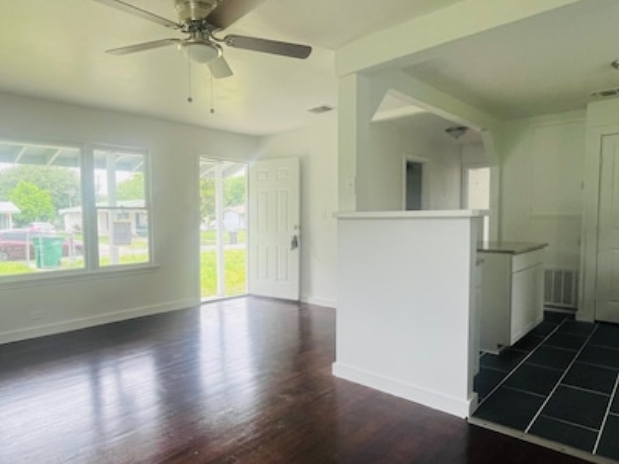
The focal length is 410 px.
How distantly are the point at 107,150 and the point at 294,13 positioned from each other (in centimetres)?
323

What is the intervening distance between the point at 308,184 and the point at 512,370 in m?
3.48

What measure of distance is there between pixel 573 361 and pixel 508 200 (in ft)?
8.68

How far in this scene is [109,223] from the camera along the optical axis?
4.76 m

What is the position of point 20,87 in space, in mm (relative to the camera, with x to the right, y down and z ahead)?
(-2763, -1377, 3752)

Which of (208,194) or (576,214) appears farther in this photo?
(208,194)

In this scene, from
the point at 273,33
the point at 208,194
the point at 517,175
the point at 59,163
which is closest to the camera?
the point at 273,33

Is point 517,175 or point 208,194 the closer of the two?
point 517,175

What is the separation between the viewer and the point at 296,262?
5.80 metres

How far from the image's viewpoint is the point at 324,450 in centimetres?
214

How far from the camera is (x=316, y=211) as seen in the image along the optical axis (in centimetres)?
574

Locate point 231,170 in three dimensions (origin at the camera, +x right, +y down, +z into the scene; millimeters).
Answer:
(-1293, -986, 6565)

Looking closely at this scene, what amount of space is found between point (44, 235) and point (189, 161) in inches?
80.3

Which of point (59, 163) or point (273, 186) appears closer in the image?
point (59, 163)

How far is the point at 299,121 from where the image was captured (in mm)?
5466

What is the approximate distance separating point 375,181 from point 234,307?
2.53m

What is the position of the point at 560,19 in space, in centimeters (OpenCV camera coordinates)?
(144, -122, 246)

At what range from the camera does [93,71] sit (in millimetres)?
3398

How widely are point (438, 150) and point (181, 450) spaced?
221 inches

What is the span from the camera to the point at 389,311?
289 cm

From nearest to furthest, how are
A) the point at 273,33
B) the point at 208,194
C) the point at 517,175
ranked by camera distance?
the point at 273,33 < the point at 517,175 < the point at 208,194

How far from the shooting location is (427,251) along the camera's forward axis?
8.86 feet

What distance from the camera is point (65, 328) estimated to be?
14.1ft
